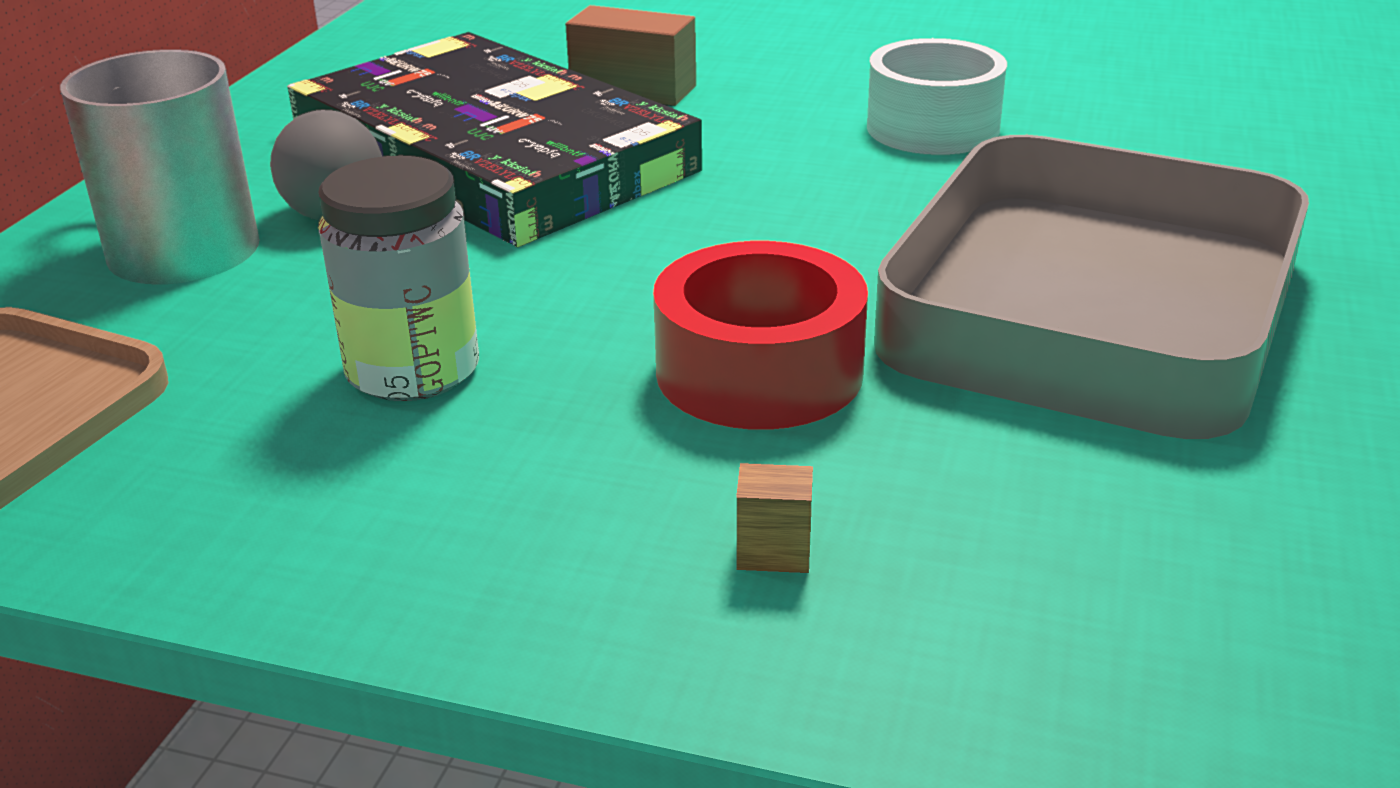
- How far off is the box located at (x=512, y=131) from whoever took this picture, in cm?
- ~91.6cm
- How far off is the spot at (x=161, y=713) from whoever took this picture, in cm?
- ~151.3cm
- How far off is the spot at (x=339, y=192) from whoever took this picture, in cm?
- ~67.6cm
